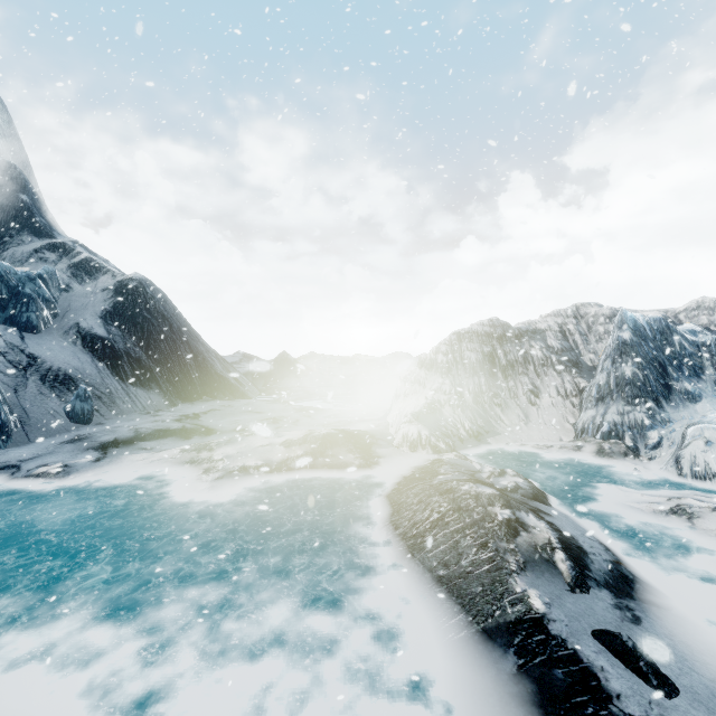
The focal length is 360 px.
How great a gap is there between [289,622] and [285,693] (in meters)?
1.13

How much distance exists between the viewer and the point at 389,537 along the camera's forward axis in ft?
24.1

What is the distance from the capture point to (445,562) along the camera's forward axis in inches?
241

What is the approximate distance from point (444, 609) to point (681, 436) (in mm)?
10271

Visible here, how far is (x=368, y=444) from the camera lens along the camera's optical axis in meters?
13.5

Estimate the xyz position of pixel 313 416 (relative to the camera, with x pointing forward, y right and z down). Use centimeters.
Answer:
(2106, -260, 346)

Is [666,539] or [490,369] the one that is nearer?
[666,539]

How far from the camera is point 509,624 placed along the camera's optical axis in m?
4.73

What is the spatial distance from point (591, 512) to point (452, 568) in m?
4.62

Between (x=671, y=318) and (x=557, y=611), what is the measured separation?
2023 cm

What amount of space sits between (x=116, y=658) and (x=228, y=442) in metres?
9.39

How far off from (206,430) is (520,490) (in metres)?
14.1

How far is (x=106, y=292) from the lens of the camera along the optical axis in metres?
28.5

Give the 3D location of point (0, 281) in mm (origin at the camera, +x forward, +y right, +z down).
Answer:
(22266, -22231, -4766)

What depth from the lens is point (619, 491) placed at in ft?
30.0

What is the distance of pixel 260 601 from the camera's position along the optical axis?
19.5ft

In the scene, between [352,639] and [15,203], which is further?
[15,203]

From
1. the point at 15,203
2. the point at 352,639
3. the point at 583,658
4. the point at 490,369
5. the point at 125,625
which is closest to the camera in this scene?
the point at 583,658

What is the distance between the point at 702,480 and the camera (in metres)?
9.52

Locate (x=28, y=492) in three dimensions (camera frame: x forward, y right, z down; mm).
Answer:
(10984, -10109, 4136)

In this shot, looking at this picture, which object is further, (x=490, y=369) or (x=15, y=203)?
(x=15, y=203)

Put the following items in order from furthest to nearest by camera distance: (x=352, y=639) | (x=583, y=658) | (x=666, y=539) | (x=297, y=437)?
(x=297, y=437) → (x=666, y=539) → (x=352, y=639) → (x=583, y=658)

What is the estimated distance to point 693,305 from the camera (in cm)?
1825
